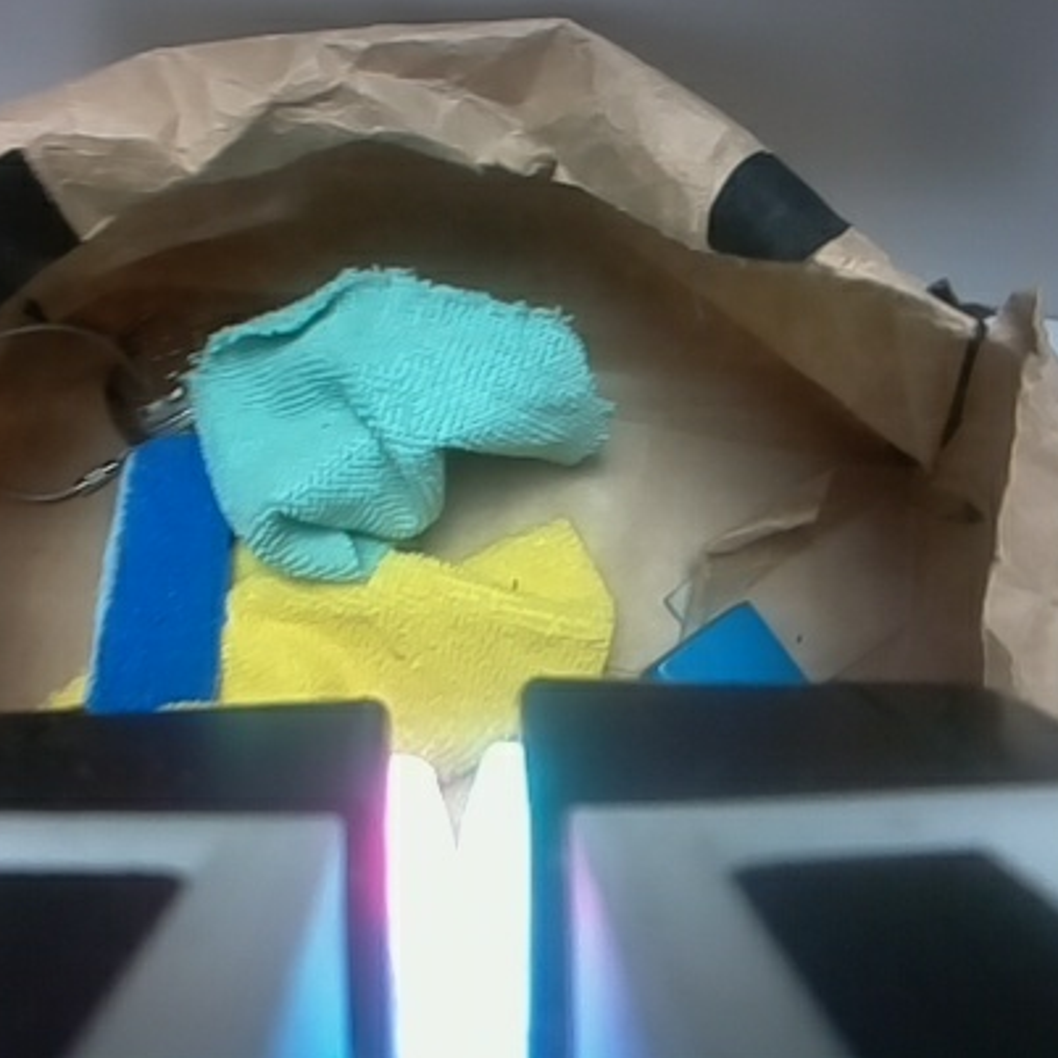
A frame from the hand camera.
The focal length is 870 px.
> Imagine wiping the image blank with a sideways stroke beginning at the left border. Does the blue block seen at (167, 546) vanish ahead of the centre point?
yes
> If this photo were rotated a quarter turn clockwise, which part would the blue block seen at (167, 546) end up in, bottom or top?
top
